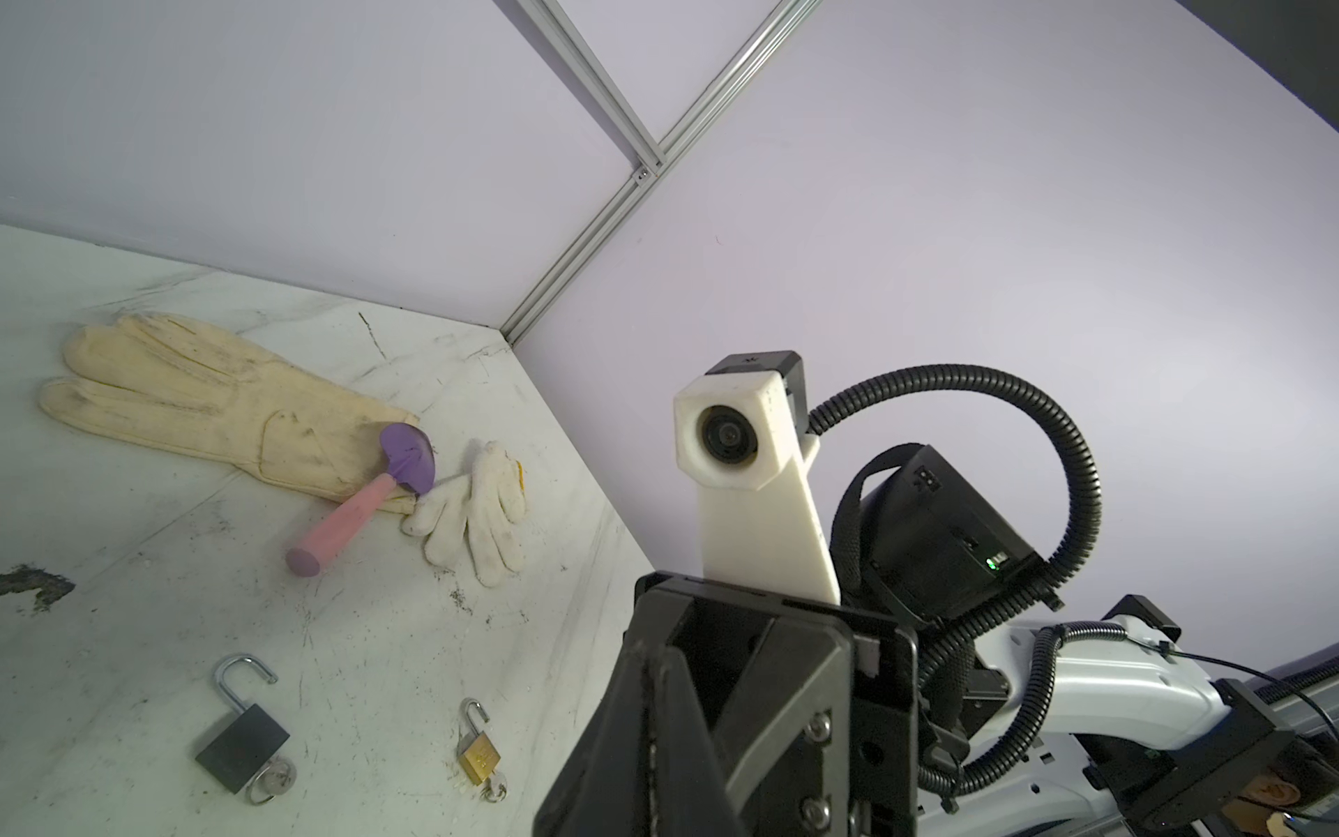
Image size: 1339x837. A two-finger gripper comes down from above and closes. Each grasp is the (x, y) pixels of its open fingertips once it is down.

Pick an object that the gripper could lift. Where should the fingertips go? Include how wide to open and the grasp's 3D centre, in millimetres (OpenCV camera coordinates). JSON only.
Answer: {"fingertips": [[357, 477], [399, 504]], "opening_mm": 41, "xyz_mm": [-253, 67, 428]}

